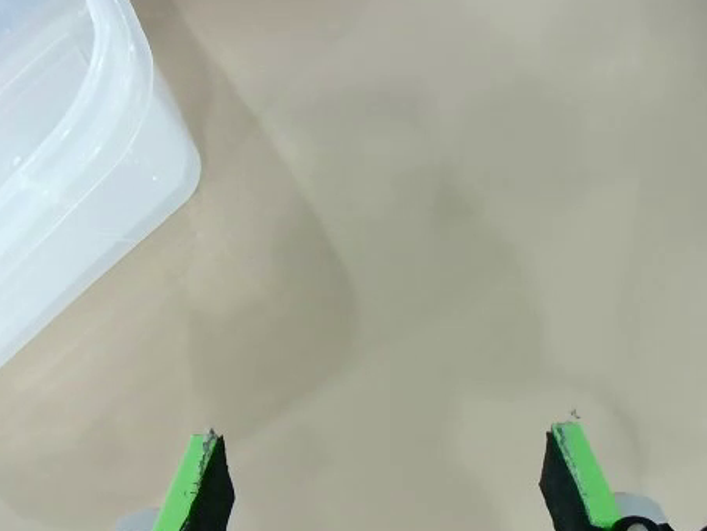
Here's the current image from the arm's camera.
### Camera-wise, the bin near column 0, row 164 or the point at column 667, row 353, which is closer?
point at column 667, row 353

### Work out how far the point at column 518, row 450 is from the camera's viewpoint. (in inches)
8.9

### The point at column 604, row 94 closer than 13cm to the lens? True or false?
false

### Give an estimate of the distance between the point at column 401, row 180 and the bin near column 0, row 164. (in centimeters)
23.7

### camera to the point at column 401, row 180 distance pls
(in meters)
0.253

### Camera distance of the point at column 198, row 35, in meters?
0.285

